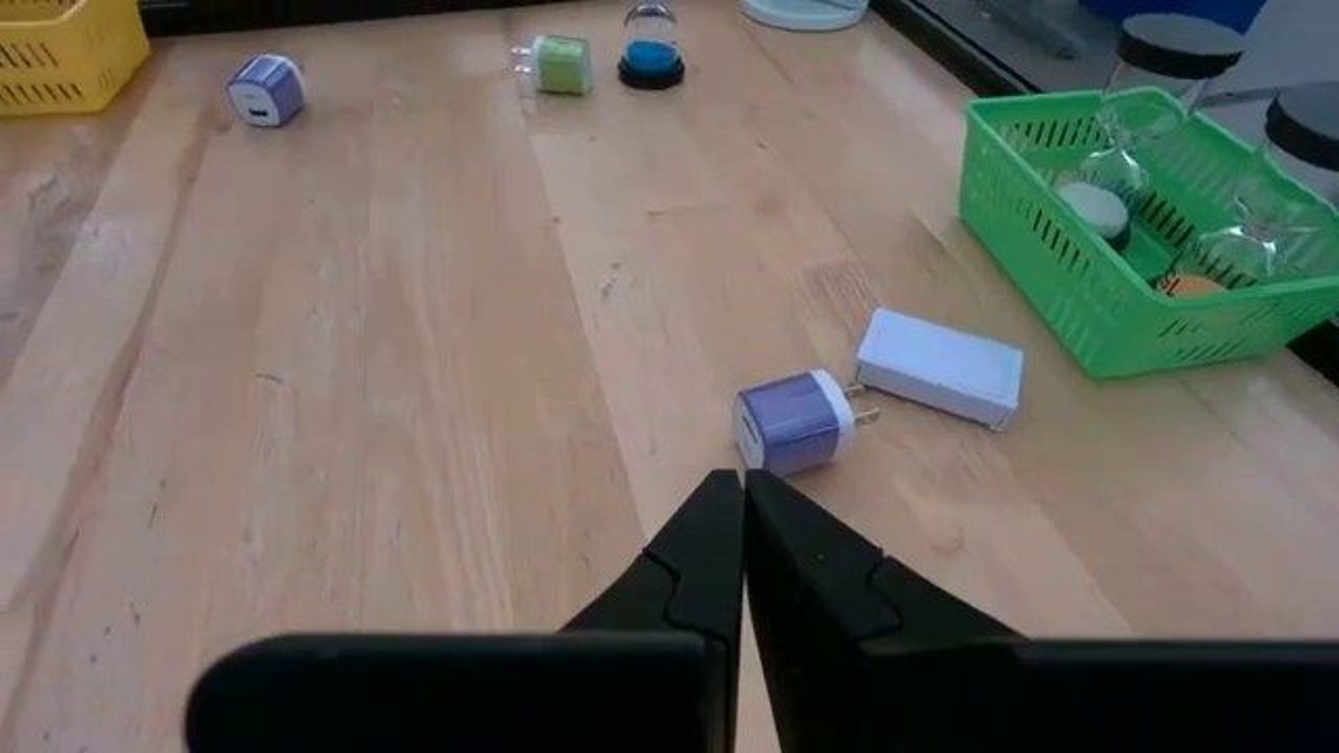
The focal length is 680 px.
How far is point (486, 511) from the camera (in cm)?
24.1
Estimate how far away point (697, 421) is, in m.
0.270
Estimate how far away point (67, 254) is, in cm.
33.2
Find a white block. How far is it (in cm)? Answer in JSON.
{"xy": [932, 364], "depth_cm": 26.9}
